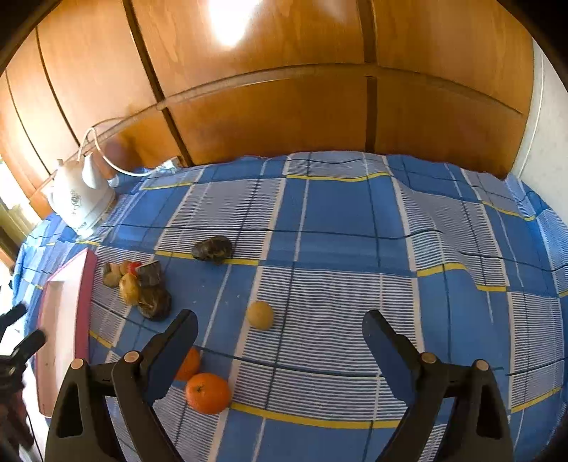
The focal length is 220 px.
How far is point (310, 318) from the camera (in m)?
0.201
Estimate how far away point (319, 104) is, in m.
0.305
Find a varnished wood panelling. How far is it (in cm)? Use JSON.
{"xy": [277, 117], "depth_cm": 33.8}
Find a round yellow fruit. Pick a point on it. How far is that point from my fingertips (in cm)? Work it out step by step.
Where the fingertips would meet: pixel (281, 308), depth ≈ 12.9 cm
Round yellow fruit: pixel (259, 315), depth ≈ 19.5 cm
Forward = object depth - fingertip depth = 19.5 - 12.9 = 6.6 cm
Right of the fingertips ≈ -2.0 cm
Down from the fingertips ≈ 2.5 cm
Straight-line distance = sqrt(forward^2 + right^2 + down^2) = sqrt(6.6^2 + (-2.0)^2 + 2.5^2) = 7.3 cm
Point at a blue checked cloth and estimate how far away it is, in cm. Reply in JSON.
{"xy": [460, 255], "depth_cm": 19.3}
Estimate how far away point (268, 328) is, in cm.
19.6
